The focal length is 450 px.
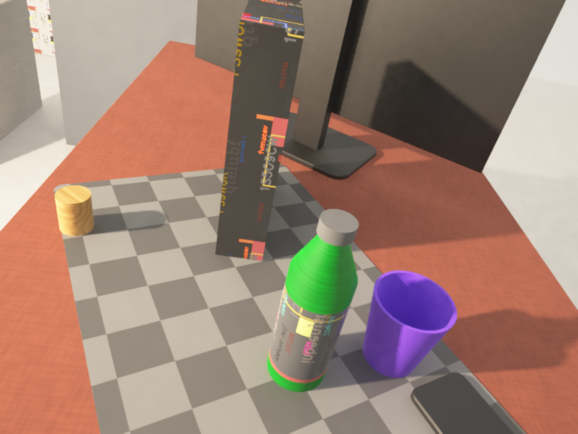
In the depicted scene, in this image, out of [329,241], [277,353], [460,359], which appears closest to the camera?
[329,241]

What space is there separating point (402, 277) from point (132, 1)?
1685 mm

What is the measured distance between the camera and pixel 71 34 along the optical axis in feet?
5.82

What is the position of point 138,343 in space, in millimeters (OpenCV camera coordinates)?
(-145, 122, 430)

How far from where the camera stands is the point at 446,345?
498 mm

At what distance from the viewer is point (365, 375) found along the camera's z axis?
0.45 m

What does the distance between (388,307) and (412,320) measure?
0.03 metres

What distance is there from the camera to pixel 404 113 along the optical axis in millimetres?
727

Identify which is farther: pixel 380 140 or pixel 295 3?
pixel 380 140

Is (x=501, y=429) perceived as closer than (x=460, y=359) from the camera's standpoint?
Yes

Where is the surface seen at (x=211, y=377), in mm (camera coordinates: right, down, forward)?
(-72, 149, 414)

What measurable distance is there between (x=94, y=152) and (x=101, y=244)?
22.5cm

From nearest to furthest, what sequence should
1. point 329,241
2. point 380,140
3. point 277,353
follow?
point 329,241, point 277,353, point 380,140

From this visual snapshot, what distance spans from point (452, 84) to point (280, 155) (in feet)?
1.14

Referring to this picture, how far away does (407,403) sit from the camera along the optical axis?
42.9 cm

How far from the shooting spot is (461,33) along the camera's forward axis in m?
0.64

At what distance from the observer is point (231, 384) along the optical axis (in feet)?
1.35

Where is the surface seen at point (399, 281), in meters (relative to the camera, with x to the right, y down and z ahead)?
(0.114, 0.066, 0.459)

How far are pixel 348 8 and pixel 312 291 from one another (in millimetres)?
507

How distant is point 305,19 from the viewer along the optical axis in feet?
2.47

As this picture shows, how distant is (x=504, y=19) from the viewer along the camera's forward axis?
599mm
